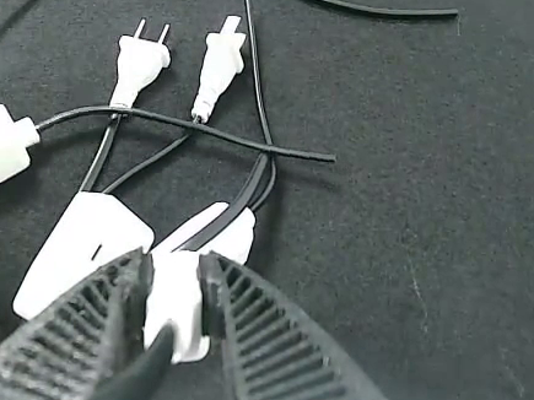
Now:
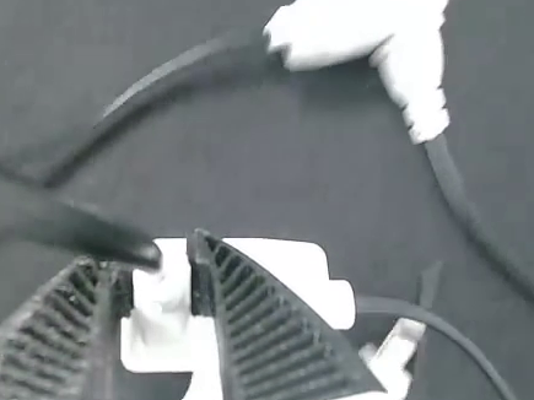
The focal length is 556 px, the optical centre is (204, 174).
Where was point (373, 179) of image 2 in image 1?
out of view
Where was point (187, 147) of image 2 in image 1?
out of view
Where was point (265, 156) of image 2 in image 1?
out of view
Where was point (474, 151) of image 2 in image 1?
out of view
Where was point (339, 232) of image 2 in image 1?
[201, 7]
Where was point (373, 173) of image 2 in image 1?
out of view
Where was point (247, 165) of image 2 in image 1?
out of view
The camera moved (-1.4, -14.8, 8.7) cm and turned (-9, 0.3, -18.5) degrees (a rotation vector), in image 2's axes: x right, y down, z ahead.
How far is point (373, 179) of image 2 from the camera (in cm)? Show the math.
Same point in image 1: out of view, so can't triangulate
Estimated depth ≈ 20.0 cm
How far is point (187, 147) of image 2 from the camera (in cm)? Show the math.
Same point in image 1: out of view, so can't triangulate
Estimated depth ≈ 19.5 cm
